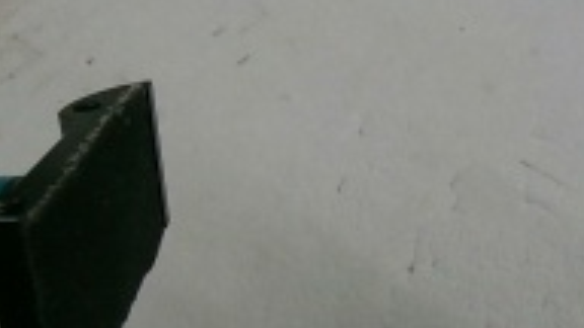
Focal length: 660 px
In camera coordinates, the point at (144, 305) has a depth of 15 cm.
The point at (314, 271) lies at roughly 15 cm from the camera.
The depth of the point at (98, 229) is 9 cm.
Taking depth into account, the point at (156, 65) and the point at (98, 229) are 11 cm apart.
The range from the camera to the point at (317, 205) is 16 cm.
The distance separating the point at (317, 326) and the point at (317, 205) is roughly 3 cm.
